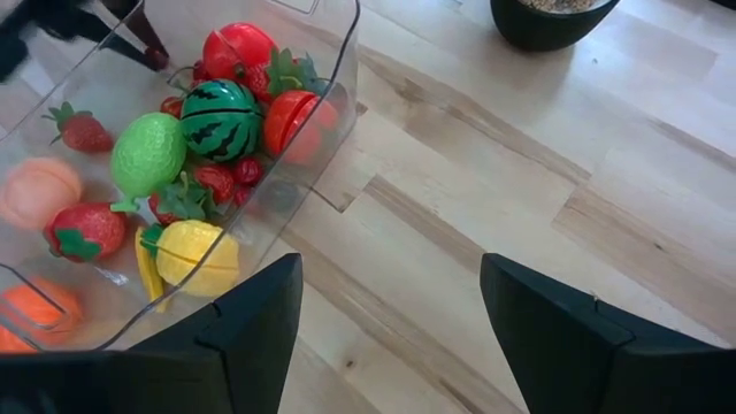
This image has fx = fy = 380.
If every pixel's y were replaced by height minus y, which side would the produce land on, right or left?
Answer:
left
Seen from the wrist camera, should the robot steer its gripper right or left to approach the tupperware?
Answer:
left
If the gripper sweeps from the far right of the camera view to the far left, does it pass the tupperware after or before passing its current position?
Answer:
after
Which of the image's two halves, right or left, should you print if you want the produce out of the print?
Answer:
right
